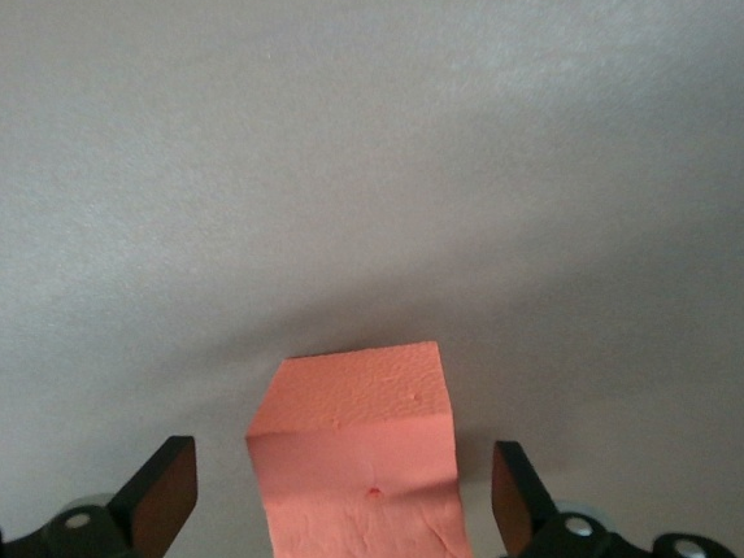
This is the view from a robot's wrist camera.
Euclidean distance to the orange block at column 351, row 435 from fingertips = 4 centimetres
